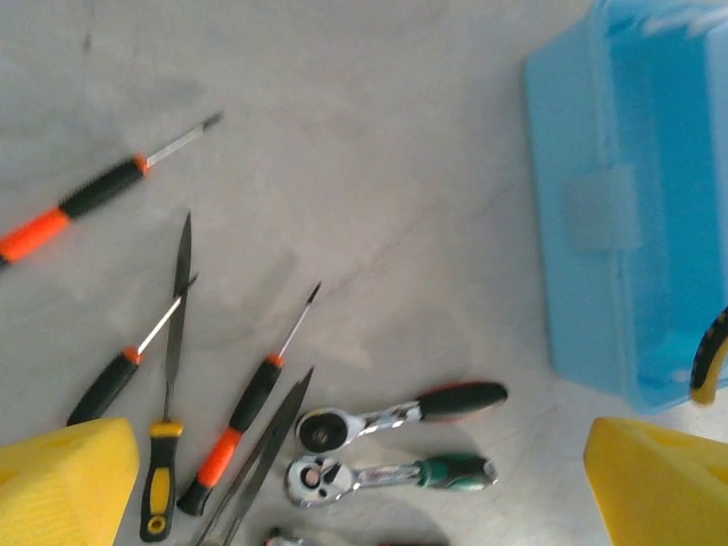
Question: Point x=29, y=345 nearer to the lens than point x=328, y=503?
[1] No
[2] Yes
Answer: 2

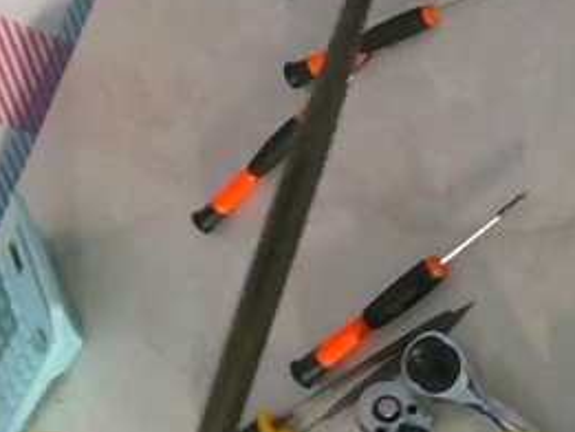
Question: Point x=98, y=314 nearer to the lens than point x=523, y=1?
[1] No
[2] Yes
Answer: 1

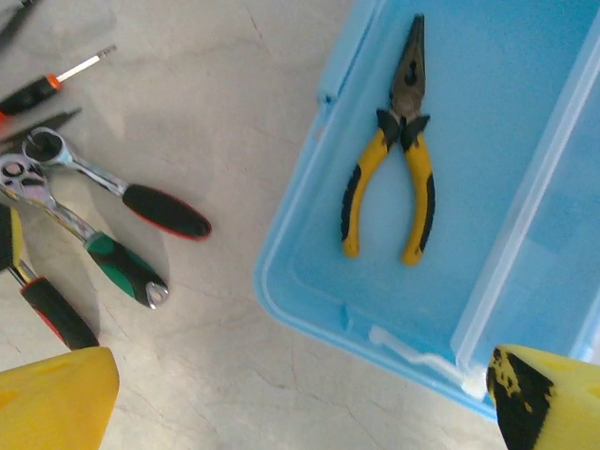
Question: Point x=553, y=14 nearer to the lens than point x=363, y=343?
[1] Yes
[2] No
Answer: 2

